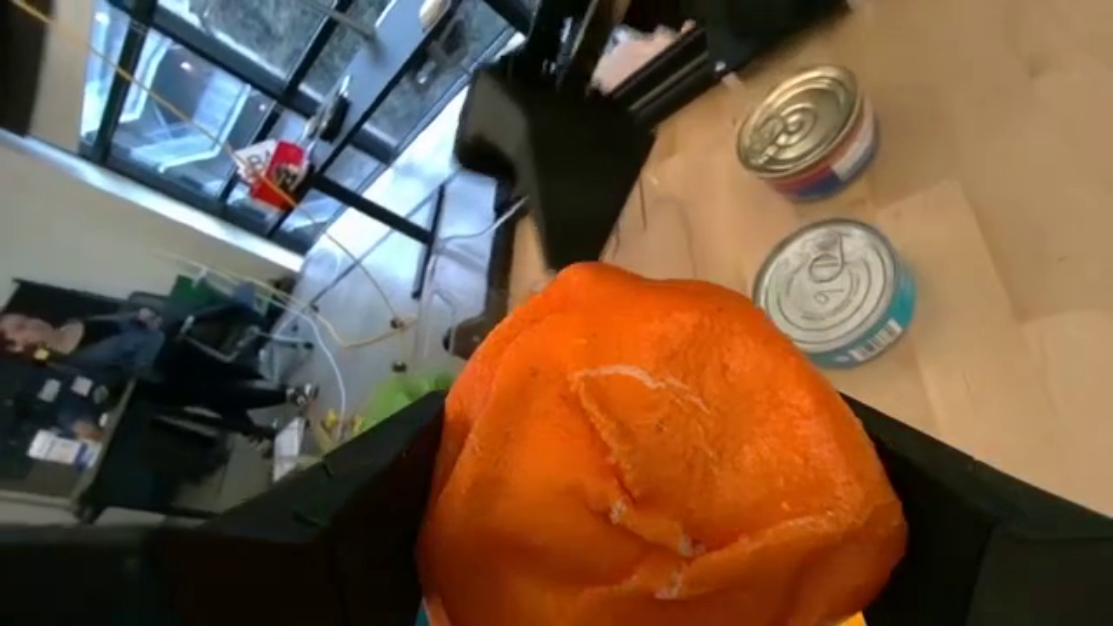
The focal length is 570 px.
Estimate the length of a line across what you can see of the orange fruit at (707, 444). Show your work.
Real span ≈ 6.2 cm
Edge pixels: (440, 444), (872, 444)
Span in pixels = 872 - 440 = 432 px
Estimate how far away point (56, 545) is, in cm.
3.6
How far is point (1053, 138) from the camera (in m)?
0.34
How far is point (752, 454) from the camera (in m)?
0.07
